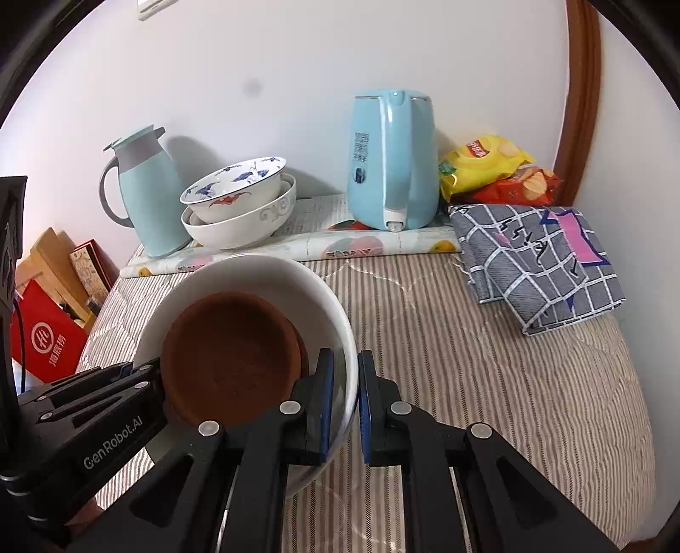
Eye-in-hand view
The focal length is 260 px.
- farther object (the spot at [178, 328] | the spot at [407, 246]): the spot at [407, 246]
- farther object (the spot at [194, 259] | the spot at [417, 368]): the spot at [194, 259]
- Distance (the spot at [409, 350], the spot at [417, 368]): 2.2 centimeters
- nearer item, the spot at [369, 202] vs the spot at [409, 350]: the spot at [409, 350]
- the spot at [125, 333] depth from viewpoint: 30.5 centimeters
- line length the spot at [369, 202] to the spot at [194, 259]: 28.3 centimeters
